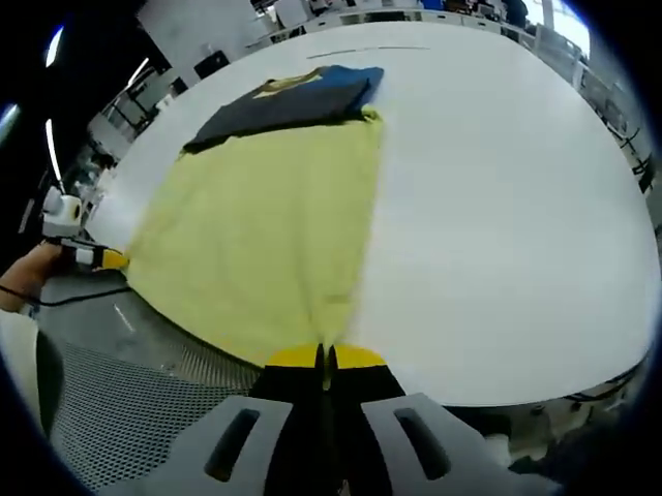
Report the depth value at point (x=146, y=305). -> About 19.7 cm.
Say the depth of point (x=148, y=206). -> Point (x=148, y=206) sits about 28.8 cm away.
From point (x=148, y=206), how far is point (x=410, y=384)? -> They're about 43.5 cm apart.
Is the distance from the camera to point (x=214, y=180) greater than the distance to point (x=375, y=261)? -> yes
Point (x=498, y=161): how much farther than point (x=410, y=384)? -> 3.7 cm.
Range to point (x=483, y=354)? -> Point (x=483, y=354) sits about 8.7 cm away.
